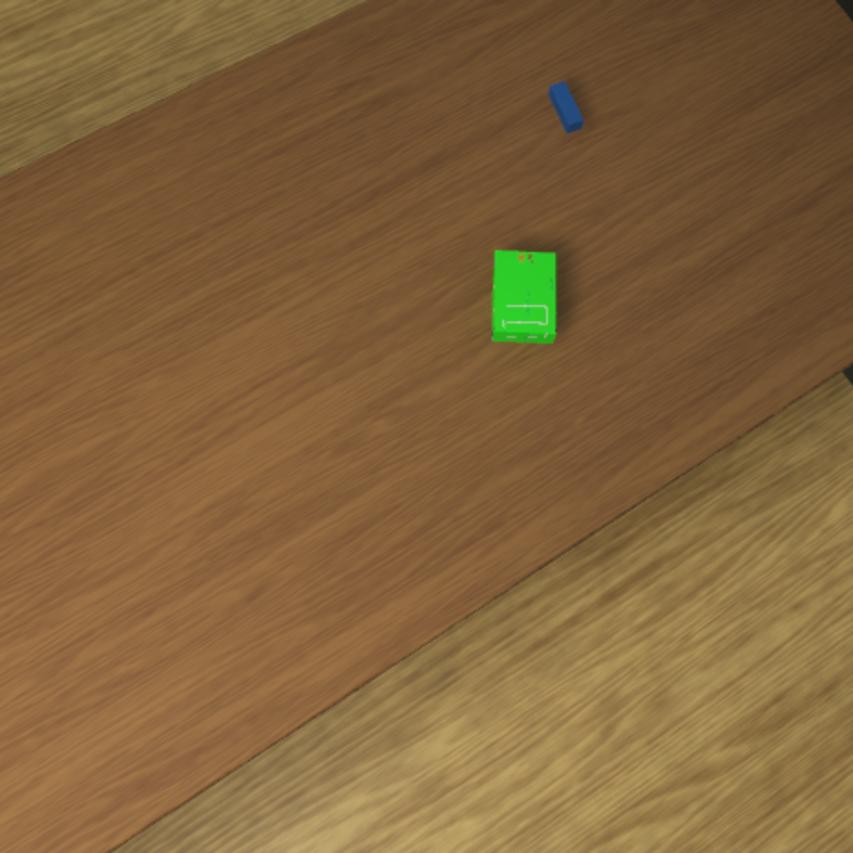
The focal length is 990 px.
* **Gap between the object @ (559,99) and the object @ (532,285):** 17.5 cm
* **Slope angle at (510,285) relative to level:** 0 degrees
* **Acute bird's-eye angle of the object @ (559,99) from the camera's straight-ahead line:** 22 degrees
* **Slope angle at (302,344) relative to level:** 0 degrees
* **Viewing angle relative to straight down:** 16 degrees
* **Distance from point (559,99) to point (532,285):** 25.3 cm
